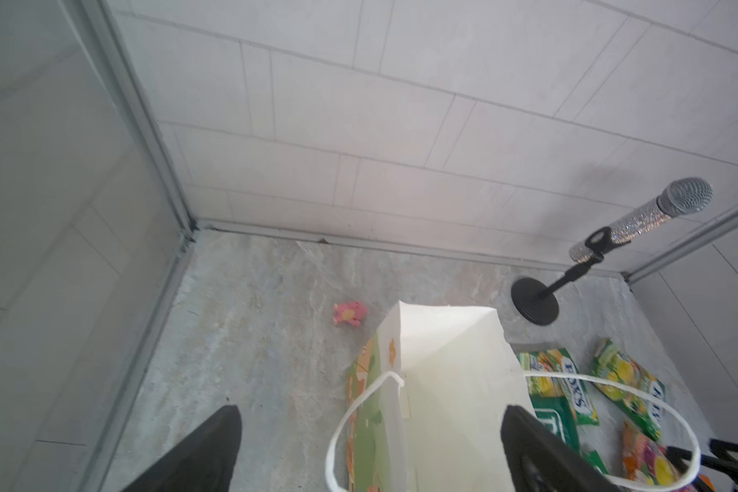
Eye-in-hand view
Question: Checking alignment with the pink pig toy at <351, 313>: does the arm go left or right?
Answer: I'm going with left.

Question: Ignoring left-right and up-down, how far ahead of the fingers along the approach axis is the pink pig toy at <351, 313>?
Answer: 34.6 centimetres or so.

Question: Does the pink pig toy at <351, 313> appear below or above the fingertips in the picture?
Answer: In the picture, the pink pig toy at <351, 313> is above the fingertips.

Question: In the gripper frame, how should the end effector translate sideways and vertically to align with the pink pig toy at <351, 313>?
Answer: Move the gripper 4.2 centimetres left and 23.2 centimetres down.

